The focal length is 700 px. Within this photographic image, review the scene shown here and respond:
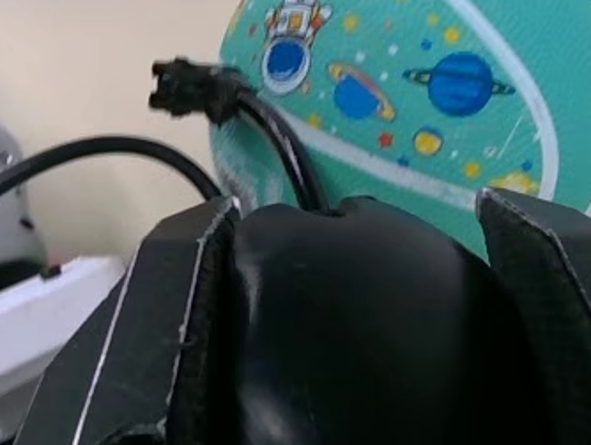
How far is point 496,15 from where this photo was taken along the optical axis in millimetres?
213

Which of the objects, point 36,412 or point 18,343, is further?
point 18,343

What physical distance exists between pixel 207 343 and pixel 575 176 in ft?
0.60

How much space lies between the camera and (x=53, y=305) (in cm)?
17.3

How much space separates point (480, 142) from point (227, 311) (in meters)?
0.16

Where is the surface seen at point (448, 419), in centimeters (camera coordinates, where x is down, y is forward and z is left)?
(2.0, 7.1, -1.5)

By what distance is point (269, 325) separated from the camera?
7.4 centimetres

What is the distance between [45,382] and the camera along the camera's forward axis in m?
0.06

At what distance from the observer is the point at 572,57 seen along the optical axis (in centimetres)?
21.6

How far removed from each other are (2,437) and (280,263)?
0.12 metres

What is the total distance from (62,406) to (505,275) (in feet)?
0.18

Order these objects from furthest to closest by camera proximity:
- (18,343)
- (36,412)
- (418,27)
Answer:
(418,27) → (18,343) → (36,412)

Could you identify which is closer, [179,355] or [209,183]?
[179,355]

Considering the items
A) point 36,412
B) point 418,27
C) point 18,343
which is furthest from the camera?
point 418,27

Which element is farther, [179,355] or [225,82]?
[225,82]

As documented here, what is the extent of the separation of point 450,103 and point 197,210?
0.14m

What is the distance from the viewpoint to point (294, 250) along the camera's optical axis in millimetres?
80

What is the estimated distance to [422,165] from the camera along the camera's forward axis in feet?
0.72

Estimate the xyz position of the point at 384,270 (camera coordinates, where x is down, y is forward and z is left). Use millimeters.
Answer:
(5, 79, -10)

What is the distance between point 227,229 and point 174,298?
20mm

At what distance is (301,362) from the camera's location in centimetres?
7.2

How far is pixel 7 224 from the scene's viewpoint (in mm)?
227

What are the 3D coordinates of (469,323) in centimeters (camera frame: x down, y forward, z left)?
(1.1, 7.8, -1.9)
